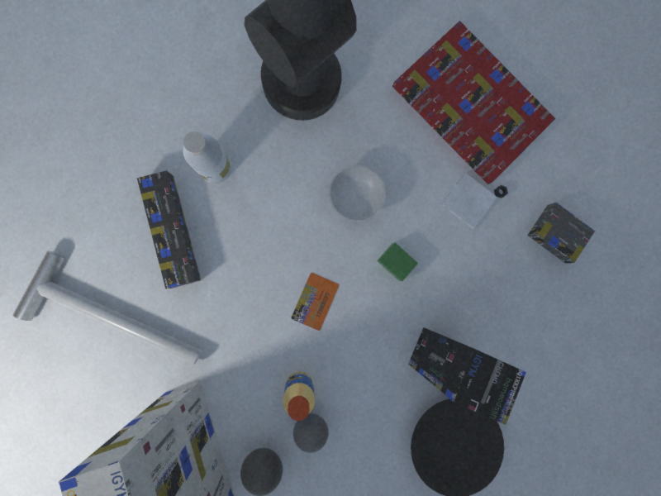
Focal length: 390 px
What's the depth to the box at (x=468, y=375) (cm)? Format: JSON

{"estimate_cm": 46.9}

what is distance of the bottle at (x=206, y=157) to the camera
Use cm. Format: JSON

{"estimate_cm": 56.4}

How distant is the ball at (x=261, y=471) from the box at (x=468, y=375) (cm)? Format: JSON

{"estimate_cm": 34.0}

How far apart are the surface at (x=141, y=190) and the bottle at (x=206, y=157) in real space, point to point (cm)? Format: JSON

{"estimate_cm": 14.2}

Is the surface at (x=349, y=333) less than 40 centimeters away from where the picture was taken? Format: JSON

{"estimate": false}

